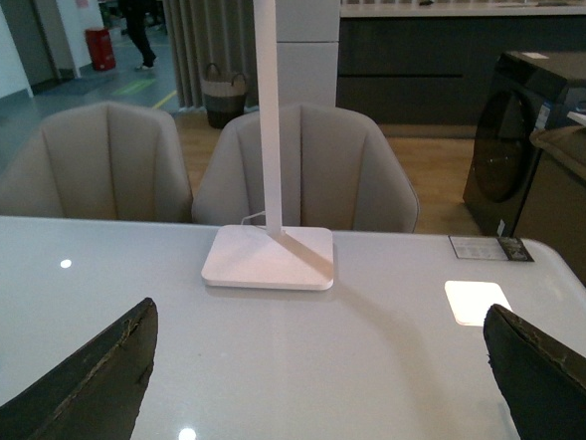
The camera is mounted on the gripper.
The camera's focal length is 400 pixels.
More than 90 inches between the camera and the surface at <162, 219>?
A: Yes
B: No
B
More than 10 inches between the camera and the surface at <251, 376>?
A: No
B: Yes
B
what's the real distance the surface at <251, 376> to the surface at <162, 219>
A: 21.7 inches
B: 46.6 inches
A
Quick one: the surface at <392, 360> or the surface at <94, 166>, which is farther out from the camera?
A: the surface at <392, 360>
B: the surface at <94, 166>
B
